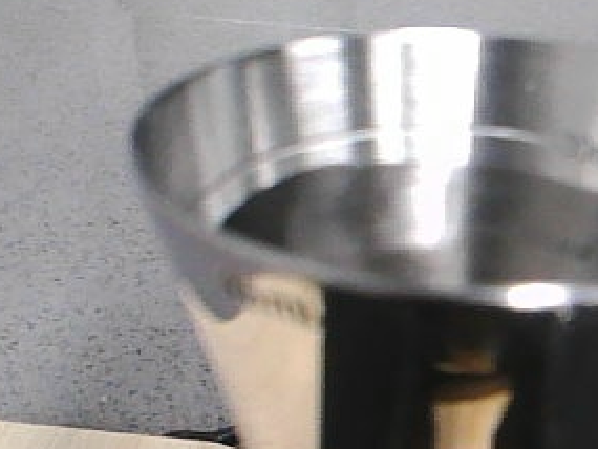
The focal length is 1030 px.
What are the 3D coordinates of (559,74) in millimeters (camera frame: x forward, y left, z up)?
(98, -25, 15)

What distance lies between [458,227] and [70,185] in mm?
445

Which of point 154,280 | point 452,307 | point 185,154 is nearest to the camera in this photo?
point 452,307

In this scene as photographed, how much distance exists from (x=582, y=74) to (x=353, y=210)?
0.084ft

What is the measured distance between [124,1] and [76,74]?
0.15m

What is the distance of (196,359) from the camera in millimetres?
402

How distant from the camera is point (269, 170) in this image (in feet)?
0.31

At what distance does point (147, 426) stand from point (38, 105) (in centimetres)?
29.7

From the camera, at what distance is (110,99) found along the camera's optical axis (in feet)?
2.06

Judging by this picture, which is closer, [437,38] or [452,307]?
[452,307]

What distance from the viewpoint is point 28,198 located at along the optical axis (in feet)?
1.69

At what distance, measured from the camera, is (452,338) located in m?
0.05

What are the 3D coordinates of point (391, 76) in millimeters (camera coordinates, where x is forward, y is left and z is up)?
(100, -9, 14)

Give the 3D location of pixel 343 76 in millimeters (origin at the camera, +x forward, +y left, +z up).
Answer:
(99, -4, 14)

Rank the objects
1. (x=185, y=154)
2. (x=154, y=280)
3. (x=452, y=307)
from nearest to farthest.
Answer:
(x=452, y=307)
(x=185, y=154)
(x=154, y=280)

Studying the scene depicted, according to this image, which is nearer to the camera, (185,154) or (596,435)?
(596,435)

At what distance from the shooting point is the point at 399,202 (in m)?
0.10

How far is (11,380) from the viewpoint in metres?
0.39

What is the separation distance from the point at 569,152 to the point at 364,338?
51 mm

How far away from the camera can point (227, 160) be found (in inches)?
3.54

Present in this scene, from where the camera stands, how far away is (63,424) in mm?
370
